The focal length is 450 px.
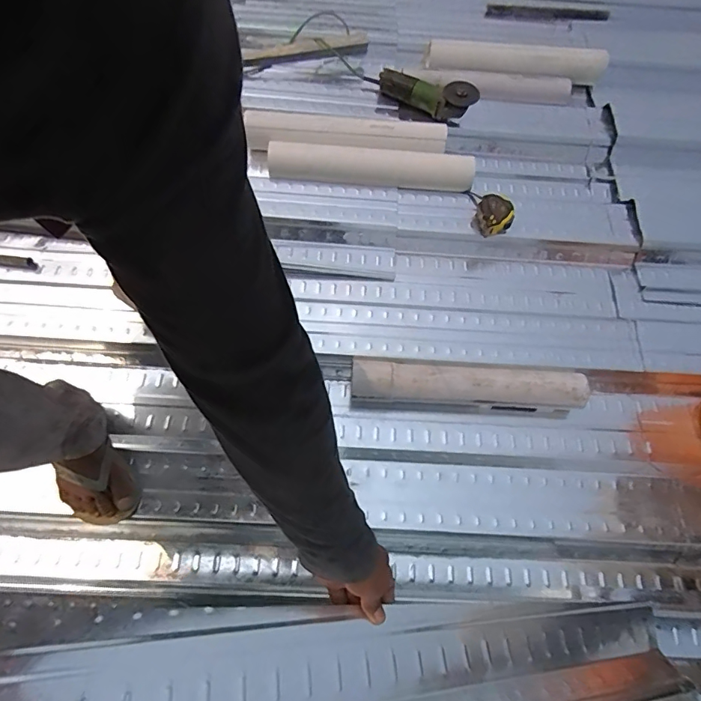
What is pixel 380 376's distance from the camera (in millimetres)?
889

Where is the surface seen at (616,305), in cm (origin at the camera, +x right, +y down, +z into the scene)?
(63.3, -10.6, 107.1)

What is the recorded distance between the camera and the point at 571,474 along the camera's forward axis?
0.849 meters

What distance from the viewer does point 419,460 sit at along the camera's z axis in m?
0.859

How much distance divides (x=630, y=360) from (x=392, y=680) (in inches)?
31.52

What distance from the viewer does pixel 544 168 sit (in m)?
1.264

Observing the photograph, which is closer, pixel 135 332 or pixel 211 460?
pixel 211 460

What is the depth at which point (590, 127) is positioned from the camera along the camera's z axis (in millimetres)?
1264

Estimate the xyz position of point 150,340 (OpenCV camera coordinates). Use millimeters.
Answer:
(-413, -21, 929)

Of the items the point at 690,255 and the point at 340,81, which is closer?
the point at 690,255

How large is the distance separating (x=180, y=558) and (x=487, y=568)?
0.554m

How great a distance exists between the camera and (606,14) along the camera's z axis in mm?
1562

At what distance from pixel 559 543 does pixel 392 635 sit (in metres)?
0.432

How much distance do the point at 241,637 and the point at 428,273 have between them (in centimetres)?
84.3

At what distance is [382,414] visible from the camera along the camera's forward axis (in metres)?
0.949

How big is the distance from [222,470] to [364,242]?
2.028ft

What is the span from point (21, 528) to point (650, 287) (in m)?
1.426

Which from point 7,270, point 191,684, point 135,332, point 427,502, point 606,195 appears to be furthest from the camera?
point 606,195

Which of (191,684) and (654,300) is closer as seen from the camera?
(191,684)

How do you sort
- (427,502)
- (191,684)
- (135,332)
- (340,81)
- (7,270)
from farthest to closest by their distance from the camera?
(340,81)
(7,270)
(135,332)
(427,502)
(191,684)

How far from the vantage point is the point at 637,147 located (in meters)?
1.242

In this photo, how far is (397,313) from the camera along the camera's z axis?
0.973 m

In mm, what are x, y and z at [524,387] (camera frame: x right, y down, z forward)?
(342, 73, 884)
